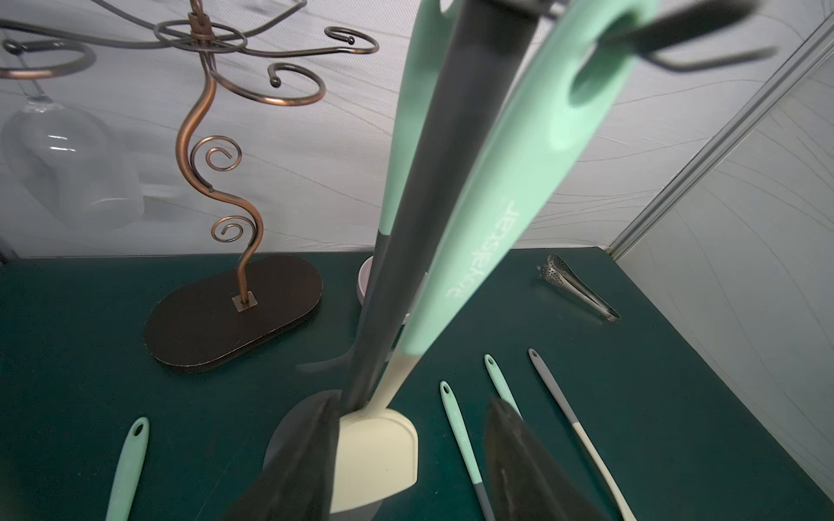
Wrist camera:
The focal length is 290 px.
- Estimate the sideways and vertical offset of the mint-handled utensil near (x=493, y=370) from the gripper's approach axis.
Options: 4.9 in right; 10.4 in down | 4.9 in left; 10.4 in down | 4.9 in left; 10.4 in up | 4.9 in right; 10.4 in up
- 4.9 in right; 10.4 in down
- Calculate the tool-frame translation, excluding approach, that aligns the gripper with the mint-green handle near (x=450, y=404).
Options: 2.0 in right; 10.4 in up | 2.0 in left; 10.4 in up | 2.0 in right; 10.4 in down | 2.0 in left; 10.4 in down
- 2.0 in right; 10.4 in down
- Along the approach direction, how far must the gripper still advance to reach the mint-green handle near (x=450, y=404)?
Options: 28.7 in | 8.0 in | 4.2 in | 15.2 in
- 8.0 in
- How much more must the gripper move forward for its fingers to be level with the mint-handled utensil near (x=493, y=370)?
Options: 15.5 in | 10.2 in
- 10.2 in
